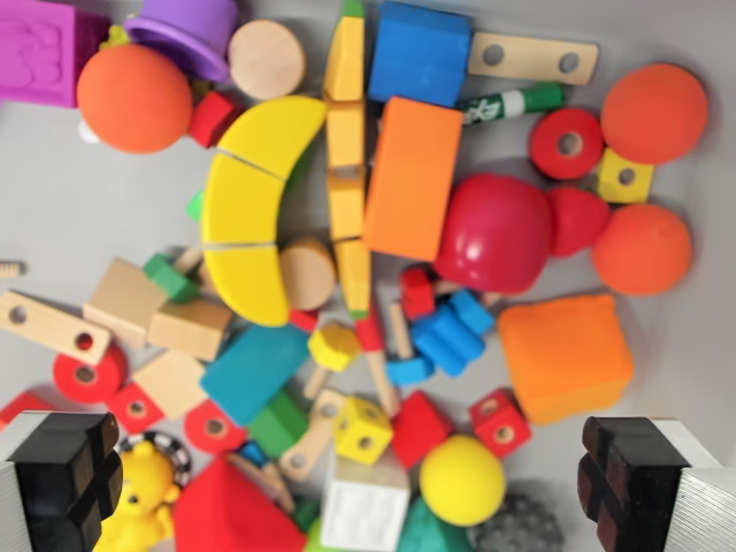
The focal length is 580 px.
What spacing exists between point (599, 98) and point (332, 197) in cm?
19.7

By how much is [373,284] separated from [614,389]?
0.186 metres

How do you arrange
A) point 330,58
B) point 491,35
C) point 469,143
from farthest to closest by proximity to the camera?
point 469,143 → point 491,35 → point 330,58

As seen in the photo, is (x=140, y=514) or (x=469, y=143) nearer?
(x=469, y=143)

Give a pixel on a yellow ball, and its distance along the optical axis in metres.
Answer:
[462,480], 0.413 metres

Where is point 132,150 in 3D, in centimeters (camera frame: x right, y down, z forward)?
(-14.0, -7.3, 33.7)

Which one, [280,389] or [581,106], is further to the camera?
[280,389]

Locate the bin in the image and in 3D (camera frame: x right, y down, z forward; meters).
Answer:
(69, 207), at (-0.209, -0.048, 0.400)

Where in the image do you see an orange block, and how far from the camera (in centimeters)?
[412, 176], 34.6 centimeters

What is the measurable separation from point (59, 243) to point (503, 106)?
315 mm

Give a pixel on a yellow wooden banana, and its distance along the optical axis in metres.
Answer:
(255, 207), 0.338 metres

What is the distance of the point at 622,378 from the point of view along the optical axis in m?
0.402

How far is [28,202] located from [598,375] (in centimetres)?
40.6

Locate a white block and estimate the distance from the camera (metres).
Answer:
[363,504], 0.421 metres

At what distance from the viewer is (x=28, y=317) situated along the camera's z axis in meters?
0.408

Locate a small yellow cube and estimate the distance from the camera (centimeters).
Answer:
(363,430), 42.1 centimeters

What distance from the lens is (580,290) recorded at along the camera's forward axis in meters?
0.436

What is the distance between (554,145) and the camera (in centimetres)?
39.0

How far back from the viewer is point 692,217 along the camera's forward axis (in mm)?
414

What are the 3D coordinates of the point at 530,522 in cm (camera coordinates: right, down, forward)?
(11.8, 18.7, 44.8)

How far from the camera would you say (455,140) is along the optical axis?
0.348 metres

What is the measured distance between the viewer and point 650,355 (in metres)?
0.452

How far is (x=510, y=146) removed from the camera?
404 mm
